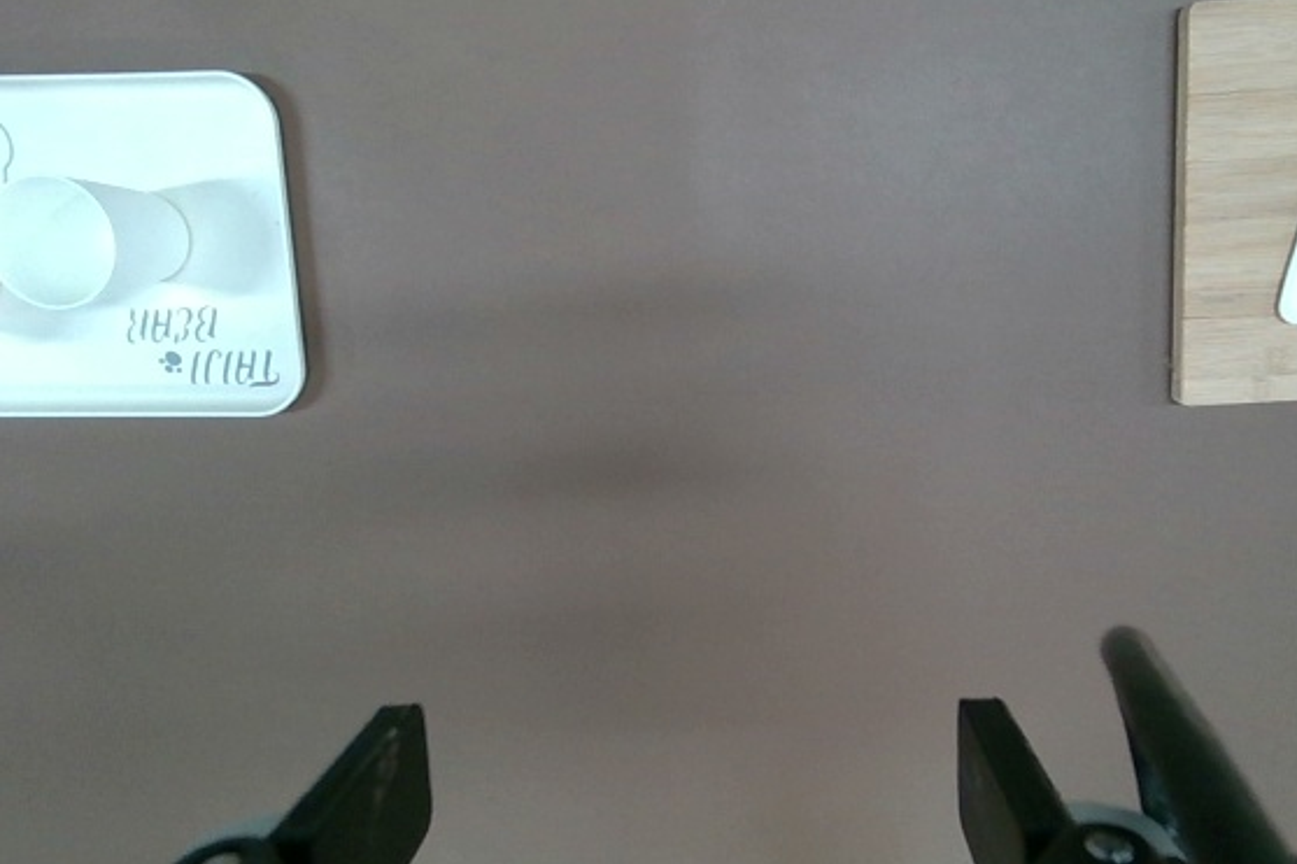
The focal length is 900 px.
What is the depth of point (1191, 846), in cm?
10.5
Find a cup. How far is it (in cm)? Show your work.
Position in the image: (73, 241)
Endpoints: (95, 182), (95, 301)
Size in pixels = 301 - 182 = 119 px
Physical size ≈ 7.0 cm
Depth = focal length * physical size / size in pixels = 900 * 7.0 / 119 = 52.9 cm
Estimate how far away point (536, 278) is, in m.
0.579
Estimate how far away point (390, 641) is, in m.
0.636
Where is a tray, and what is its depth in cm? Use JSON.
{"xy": [234, 147], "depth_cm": 57.0}
